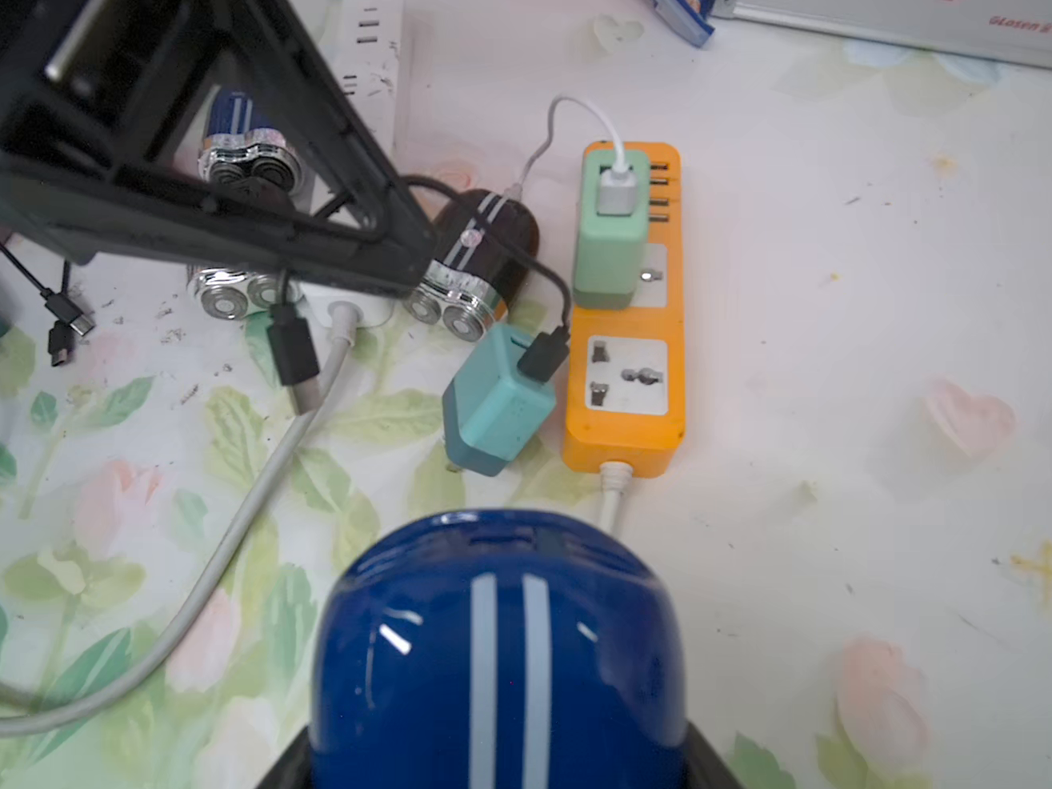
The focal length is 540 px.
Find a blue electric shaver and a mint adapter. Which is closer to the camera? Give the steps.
Blue electric shaver: at (495, 650), depth ≈ 6.4 cm
Mint adapter: at (611, 242), depth ≈ 19.9 cm
Compare the depths: 6.4 < 19.9
Closer: blue electric shaver
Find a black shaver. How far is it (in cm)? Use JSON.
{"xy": [483, 261], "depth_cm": 24.8}
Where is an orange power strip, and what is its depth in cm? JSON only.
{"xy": [623, 369], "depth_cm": 22.6}
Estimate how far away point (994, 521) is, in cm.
22.9
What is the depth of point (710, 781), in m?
0.066
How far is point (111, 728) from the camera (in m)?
0.213
